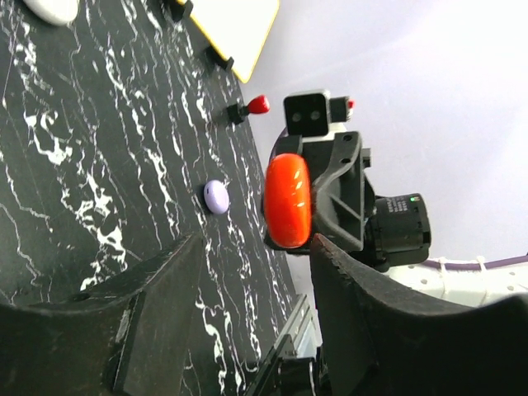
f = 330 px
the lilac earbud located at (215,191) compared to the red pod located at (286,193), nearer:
the red pod
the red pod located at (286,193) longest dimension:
0.048 meters
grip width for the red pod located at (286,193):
0.023 meters
